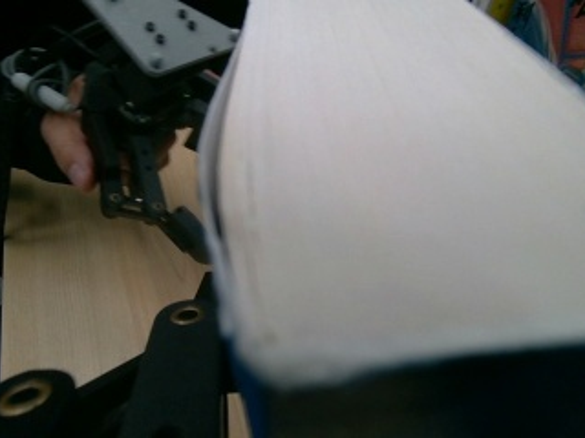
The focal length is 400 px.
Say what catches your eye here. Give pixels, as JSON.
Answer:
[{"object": "pages", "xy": [456, 183]}]

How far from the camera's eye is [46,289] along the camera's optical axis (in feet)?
0.977

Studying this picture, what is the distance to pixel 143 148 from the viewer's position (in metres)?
0.230

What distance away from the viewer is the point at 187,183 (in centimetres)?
39.4

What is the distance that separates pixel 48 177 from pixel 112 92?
0.425ft

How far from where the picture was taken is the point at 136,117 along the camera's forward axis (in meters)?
0.223

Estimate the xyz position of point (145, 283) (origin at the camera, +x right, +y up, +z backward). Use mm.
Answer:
(-114, -50, -308)

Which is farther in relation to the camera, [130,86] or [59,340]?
[59,340]

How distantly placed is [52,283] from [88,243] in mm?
44

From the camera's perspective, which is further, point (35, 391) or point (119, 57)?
point (119, 57)

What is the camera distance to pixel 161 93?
8.37 inches

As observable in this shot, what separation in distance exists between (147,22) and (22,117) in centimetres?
15.1

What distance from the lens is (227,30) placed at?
208 millimetres

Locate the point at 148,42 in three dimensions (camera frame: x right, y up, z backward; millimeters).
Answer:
(-66, 82, -183)

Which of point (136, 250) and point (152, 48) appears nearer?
point (152, 48)

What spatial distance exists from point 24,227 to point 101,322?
0.425ft

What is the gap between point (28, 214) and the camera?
0.350 metres

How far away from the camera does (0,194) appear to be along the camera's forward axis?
12.09 inches
